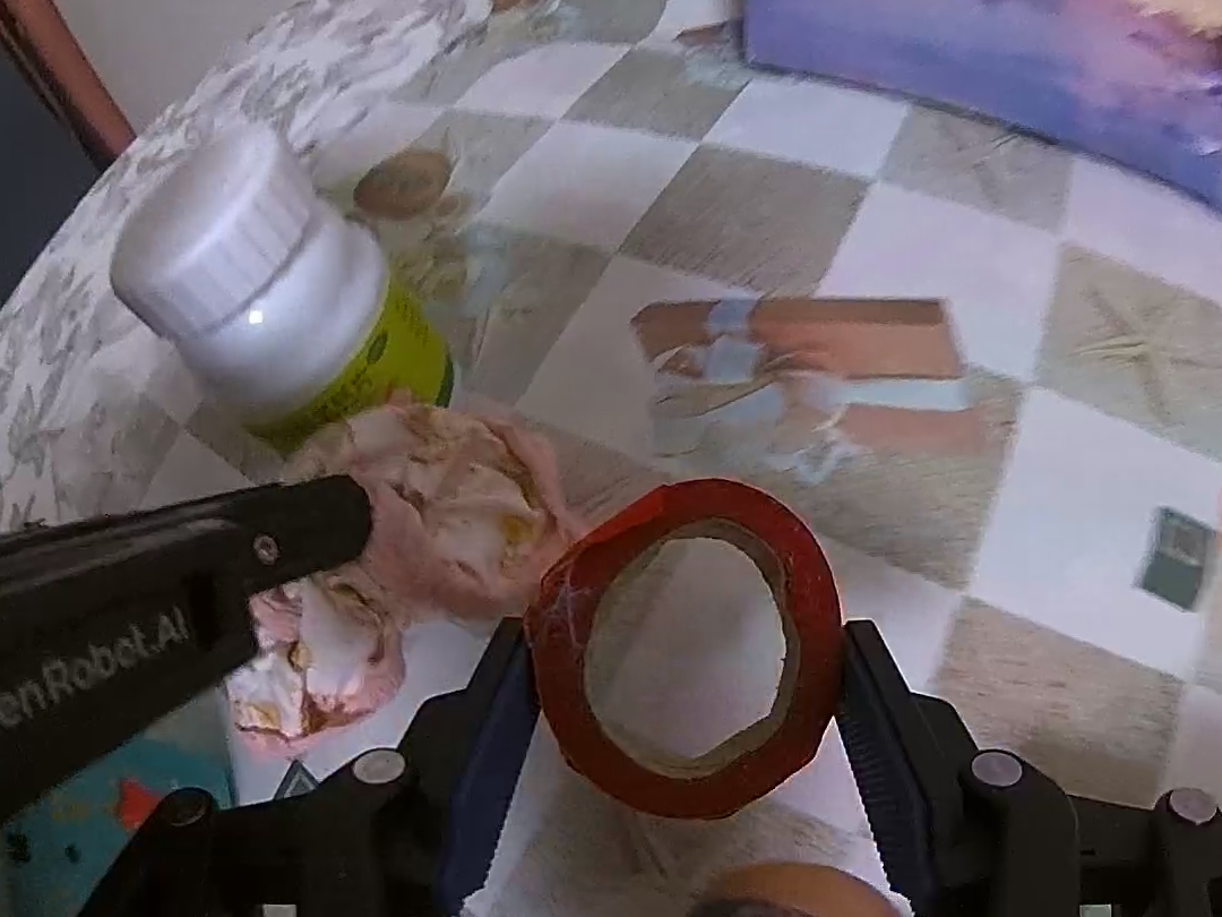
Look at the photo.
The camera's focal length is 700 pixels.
A curtain drawn sideways across the camera's view hides the red tape roll sooner than the bottle @ column 280, row 299. Was it drawn from the right or left?
Options: left | right
Answer: right
Asked to hand over the right-hand one of the two as seen in the picture, which would you give, the bottle @ column 280, row 299 or the red tape roll?
Options: the red tape roll | the bottle
Answer: the red tape roll
